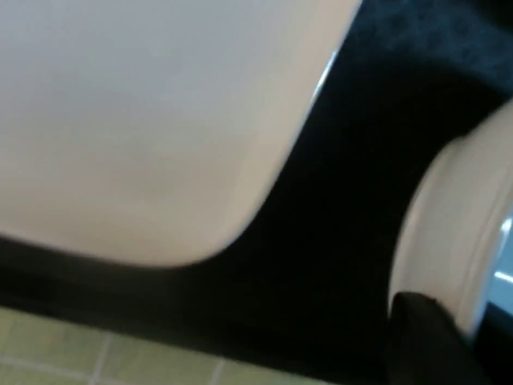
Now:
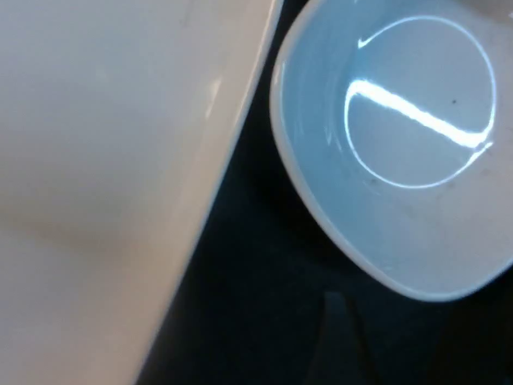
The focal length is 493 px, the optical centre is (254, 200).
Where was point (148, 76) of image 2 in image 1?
out of view
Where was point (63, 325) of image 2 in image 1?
[218, 84]
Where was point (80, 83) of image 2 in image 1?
out of view
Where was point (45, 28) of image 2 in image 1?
out of view
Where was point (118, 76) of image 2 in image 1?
out of view
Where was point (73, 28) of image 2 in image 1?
out of view
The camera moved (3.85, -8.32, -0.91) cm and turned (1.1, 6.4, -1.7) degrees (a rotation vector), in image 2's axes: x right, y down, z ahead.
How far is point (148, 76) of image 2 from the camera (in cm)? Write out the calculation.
Same point in image 1: out of view, so can't triangulate
Estimated depth ~ 17.1 cm
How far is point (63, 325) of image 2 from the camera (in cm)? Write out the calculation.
Same point in image 1: (218, 84)
Lens distortion: small
Corrected for the turn = (218, 84) rotated by (-1.1, -6.4, 1.7) degrees = (166, 91)
Parallax in y = 91 - 325 = -234 px
Pixels from centre = 91 - 200 = -109 px
Depth = (focal length * move down - pixels from centre * move ahead) / parallax = (493 * (-8.32) - (-109) * (-0.91)) / (-234) = (-4101.76 - 99.19) / (-234) = -4200.95 / (-234) = 18.0 cm
